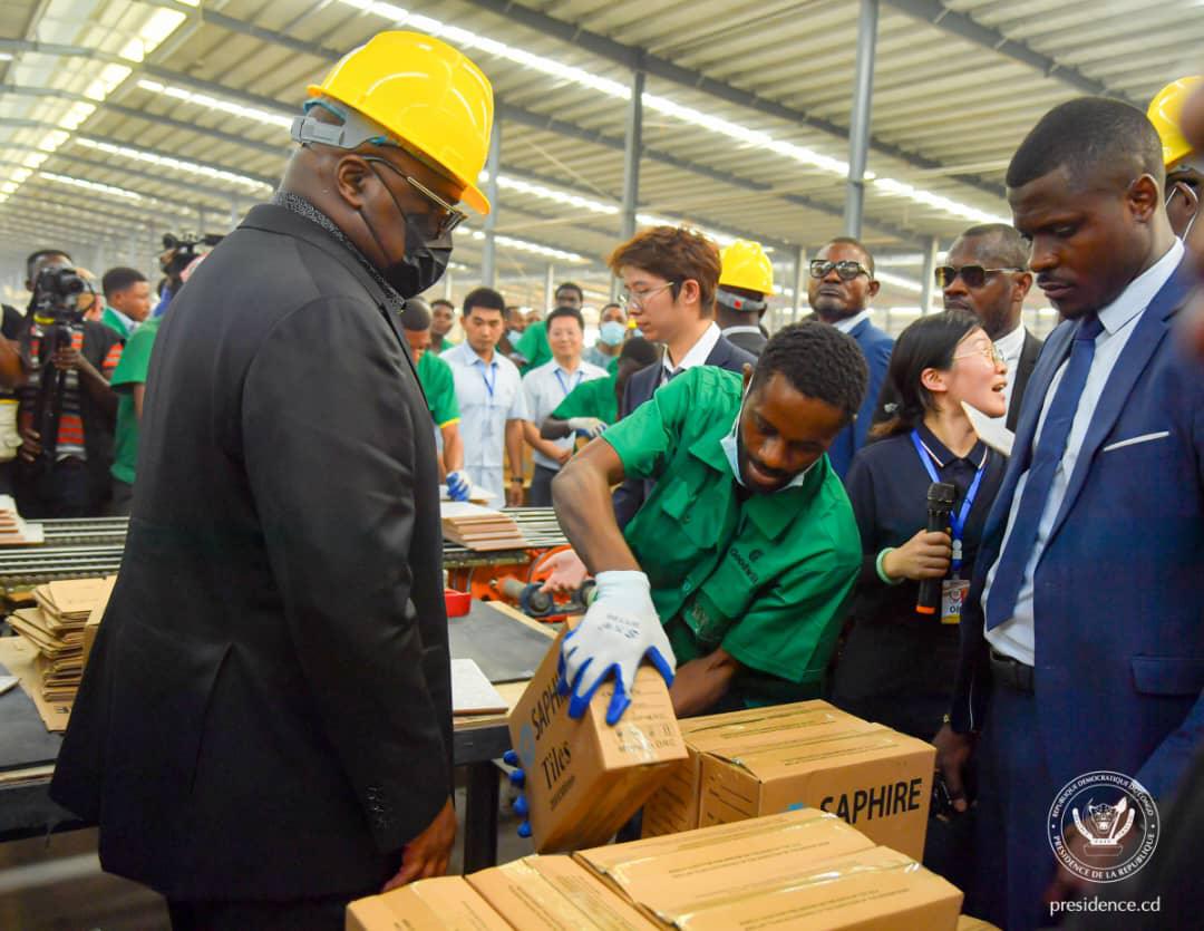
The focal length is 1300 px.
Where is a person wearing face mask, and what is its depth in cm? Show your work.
Location: (292, 531)
Opposite edges: (226, 922), (389, 31)
Size in the image = √((389 - 226)² + (922 - 31)²) = 906 px
Real size ≈ 109.5 cm
Distance = focal length × real size / size in the image = 1300 × 109.5 / 906 = 157.1 cm
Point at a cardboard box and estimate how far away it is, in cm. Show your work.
Location: (838, 900)
Opposite edges: (660, 914), (957, 890)
Size in the image = √((957 - 660)² + (914 - 890)²) = 298 px
Real size ≈ 33.0 cm
Distance = focal length × real size / size in the image = 1300 × 33.0 / 298 = 144.0 cm
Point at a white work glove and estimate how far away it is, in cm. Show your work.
Location: (614, 643)
Opposite edges: (580, 717), (644, 574)
Size in the image = √((644 - 580)² + (717 - 574)²) = 157 px
Real size ≈ 20.6 cm
Distance = focal length × real size / size in the image = 1300 × 20.6 / 157 = 170.6 cm
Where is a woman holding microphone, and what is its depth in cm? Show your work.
Location: (897, 521)
Opposite edges: (890, 726), (954, 311)
Size in the image = √((954 - 890)² + (726 - 311)²) = 420 px
Real size ≈ 75.8 cm
Distance = focal length × real size / size in the image = 1300 × 75.8 / 420 = 234.6 cm
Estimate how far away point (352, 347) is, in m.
1.540
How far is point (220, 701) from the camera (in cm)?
155.7
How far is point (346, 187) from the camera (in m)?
1.692
